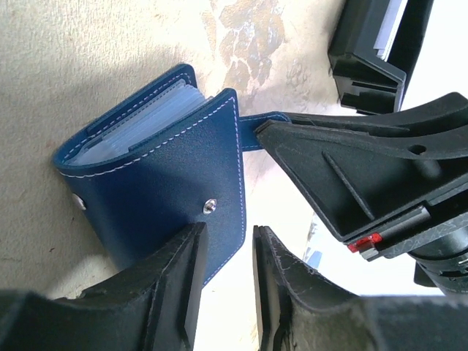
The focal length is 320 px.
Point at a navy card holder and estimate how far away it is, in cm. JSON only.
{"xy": [150, 167], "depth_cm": 11.1}
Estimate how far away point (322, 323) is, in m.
0.043
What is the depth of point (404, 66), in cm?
42.6
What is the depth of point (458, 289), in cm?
20.9
